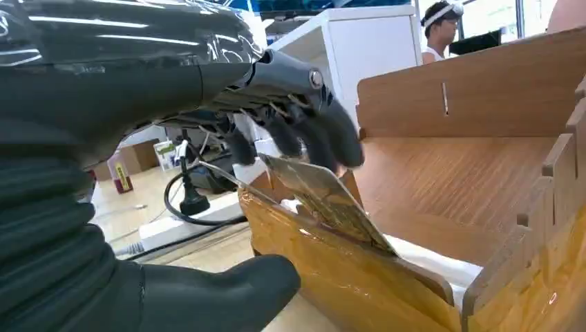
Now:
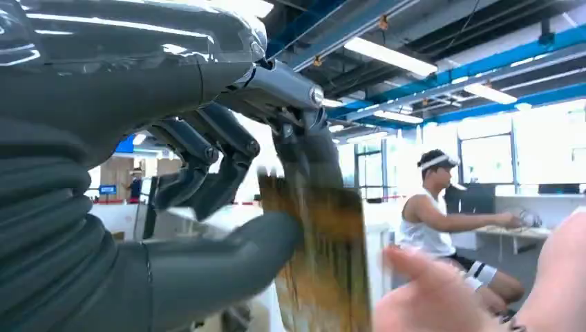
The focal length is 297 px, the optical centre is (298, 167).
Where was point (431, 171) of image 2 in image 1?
[435, 26]
